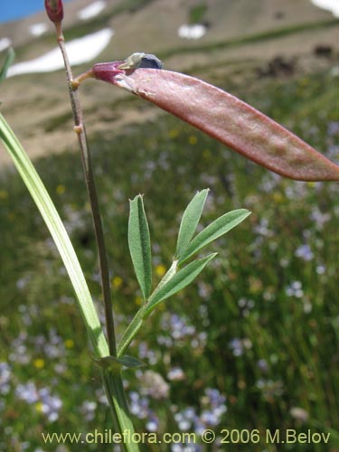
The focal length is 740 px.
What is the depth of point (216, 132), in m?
0.091
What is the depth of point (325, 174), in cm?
8.9
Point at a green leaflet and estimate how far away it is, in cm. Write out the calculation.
Location: (140, 245)
Edges: (136, 196), (145, 298)
Apparent size = √((145 - 136)² + (298 - 196)²) = 102 px
Actual size ≈ 1.8 cm
Distance from the camera = focal length × actual size / apparent size = 740 × 1.8 / 102 = 13.1 cm
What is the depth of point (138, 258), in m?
0.126
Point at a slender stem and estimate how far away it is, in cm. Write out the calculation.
Location: (90, 194)
Edges: (58, 23), (115, 354)
Apparent size = √((115 - 58)² + (354 - 23)²) = 336 px
Actual size ≈ 4.7 cm
Distance from the camera = focal length × actual size / apparent size = 740 × 4.7 / 336 = 10.4 cm
